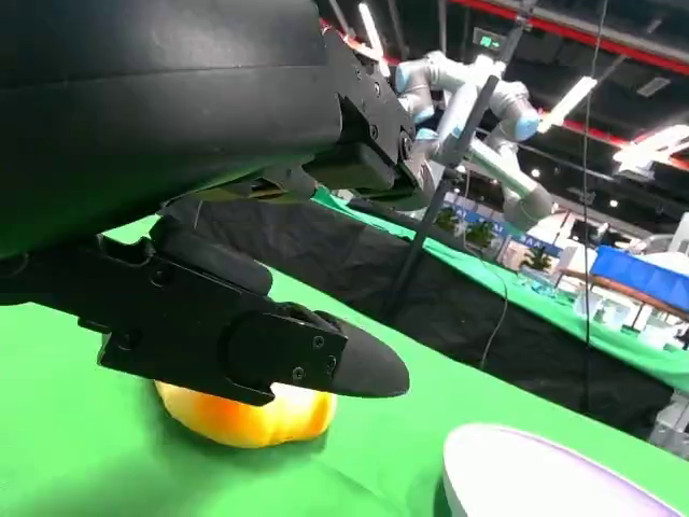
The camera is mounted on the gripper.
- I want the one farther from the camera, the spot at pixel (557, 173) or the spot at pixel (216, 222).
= spot at pixel (557, 173)
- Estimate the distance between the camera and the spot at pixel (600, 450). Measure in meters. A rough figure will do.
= 0.4
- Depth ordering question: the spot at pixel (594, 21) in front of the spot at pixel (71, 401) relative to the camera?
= no
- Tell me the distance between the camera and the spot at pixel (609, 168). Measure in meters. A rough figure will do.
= 5.8
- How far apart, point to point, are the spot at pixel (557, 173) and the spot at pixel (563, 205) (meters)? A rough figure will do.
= 0.5
